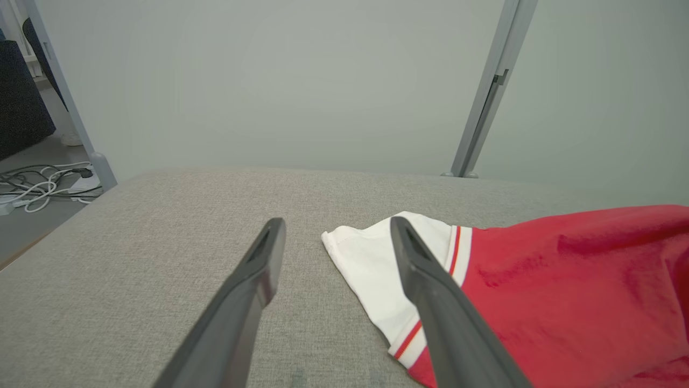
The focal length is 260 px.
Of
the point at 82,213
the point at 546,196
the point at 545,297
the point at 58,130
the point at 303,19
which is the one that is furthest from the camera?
the point at 58,130

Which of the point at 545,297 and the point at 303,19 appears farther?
the point at 303,19

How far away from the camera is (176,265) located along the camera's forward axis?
0.233 metres

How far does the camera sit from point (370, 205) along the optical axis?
1.078 ft

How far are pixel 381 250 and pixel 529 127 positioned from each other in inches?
25.58

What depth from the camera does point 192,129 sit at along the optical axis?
0.663m

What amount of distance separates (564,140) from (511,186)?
442 mm

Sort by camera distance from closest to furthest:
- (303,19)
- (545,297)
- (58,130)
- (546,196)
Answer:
(545,297), (546,196), (303,19), (58,130)

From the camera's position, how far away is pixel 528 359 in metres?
0.161

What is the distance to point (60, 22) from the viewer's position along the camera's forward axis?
521 mm

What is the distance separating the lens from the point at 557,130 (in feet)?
2.171

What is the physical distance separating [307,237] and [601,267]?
0.829 feet

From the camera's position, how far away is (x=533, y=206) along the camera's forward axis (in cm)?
35.2

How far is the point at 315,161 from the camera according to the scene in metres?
0.715

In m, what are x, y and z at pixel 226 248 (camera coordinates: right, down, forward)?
(-0.114, 0.040, 0.253)

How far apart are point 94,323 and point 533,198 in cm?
50.3

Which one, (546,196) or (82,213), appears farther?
(546,196)

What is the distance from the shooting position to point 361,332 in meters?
0.190

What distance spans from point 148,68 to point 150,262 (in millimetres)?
570

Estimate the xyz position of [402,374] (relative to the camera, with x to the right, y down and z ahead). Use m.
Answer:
(0.037, 0.109, 0.169)

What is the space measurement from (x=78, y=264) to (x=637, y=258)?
18.66 inches

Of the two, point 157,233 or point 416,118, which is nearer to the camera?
point 157,233

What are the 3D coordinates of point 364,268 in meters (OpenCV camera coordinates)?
(0.018, 0.055, 0.234)
